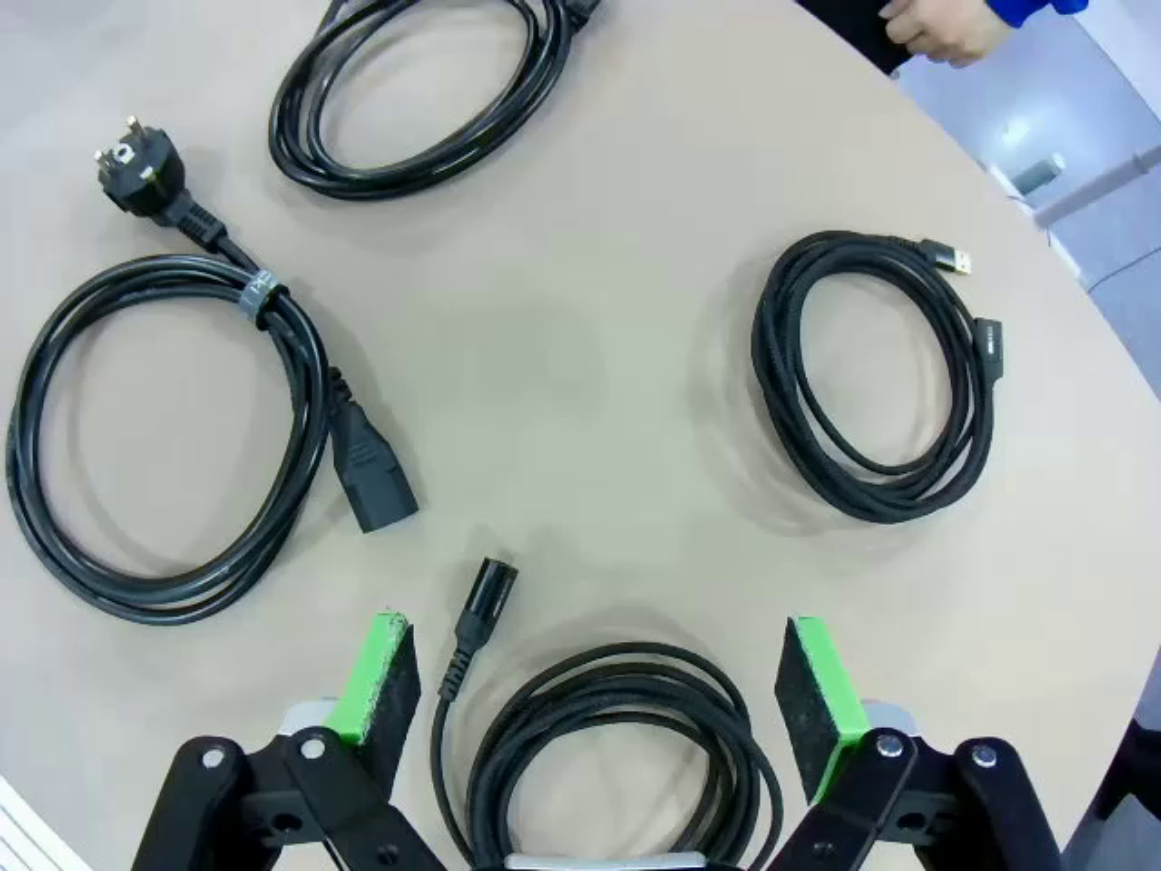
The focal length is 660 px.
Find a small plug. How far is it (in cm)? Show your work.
Position in the image: (381, 498)
Edges: (332, 385), (392, 523)
Span in pixels = √((392 − 332)² + (523 − 385)²) = 150 px
True span ≈ 5.7 cm
Distance = focal length × true span / span in pixels = 660 × 5.7 / 150 = 25.1 cm
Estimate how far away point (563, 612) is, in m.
0.254
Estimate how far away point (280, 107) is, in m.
0.247
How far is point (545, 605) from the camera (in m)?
0.253
